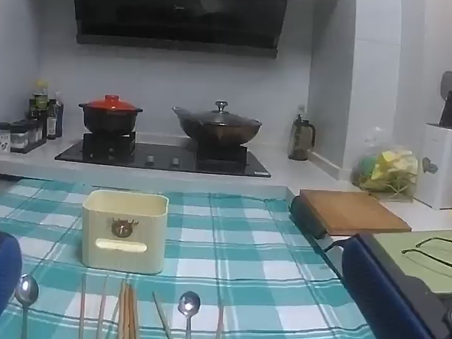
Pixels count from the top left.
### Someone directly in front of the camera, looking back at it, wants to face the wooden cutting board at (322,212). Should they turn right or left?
left

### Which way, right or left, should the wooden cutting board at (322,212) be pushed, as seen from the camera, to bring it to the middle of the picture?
left

